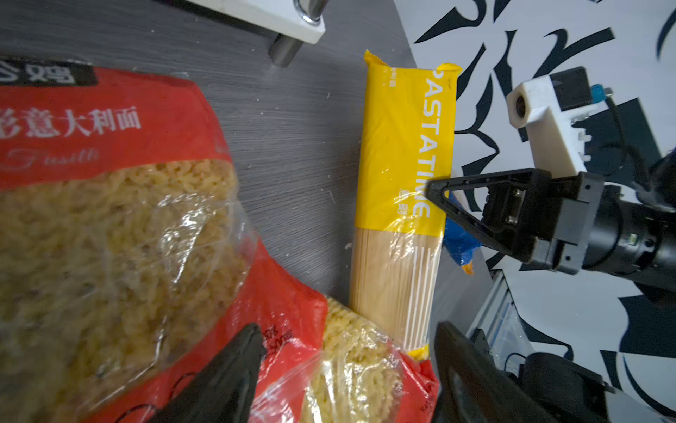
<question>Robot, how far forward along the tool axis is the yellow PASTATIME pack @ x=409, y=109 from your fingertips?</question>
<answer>0.159 m</answer>
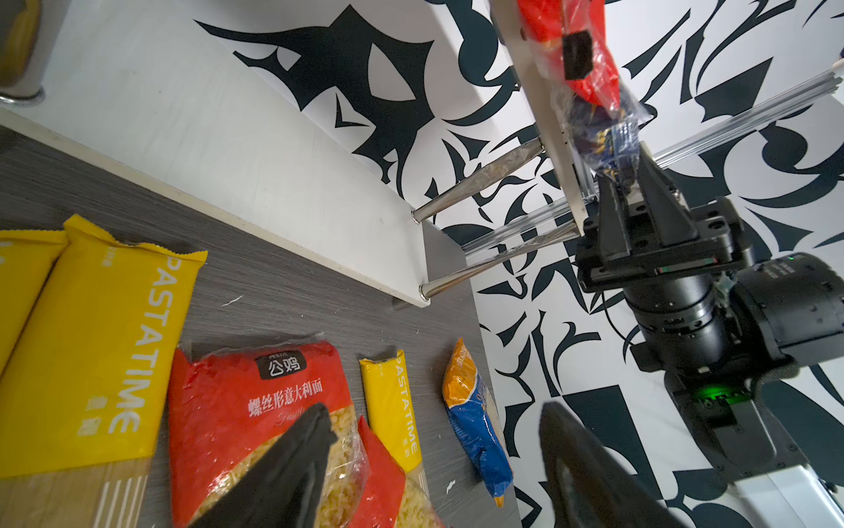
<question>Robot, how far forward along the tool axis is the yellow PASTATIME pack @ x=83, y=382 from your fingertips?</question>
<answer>0.072 m</answer>
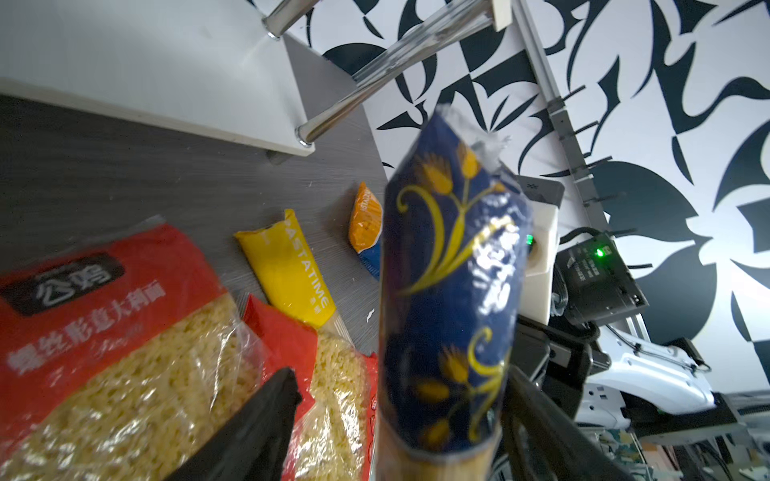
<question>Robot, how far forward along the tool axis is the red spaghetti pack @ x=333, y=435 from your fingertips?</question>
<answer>0.110 m</answer>
